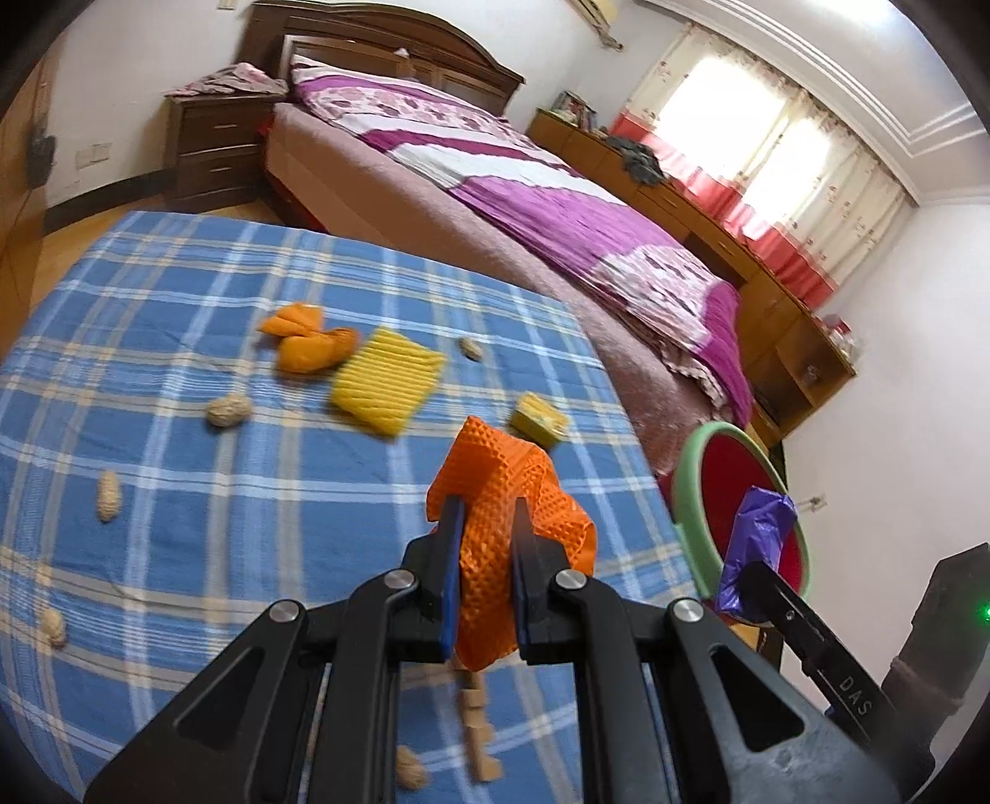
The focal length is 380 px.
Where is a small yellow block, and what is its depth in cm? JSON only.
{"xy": [538, 420], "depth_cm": 28.0}
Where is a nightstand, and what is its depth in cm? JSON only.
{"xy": [232, 143], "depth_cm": 95.5}
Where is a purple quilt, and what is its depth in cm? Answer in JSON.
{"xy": [624, 272], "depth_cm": 77.6}
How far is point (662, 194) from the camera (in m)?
2.430
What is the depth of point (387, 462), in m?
0.221
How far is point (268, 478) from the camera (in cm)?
17.7
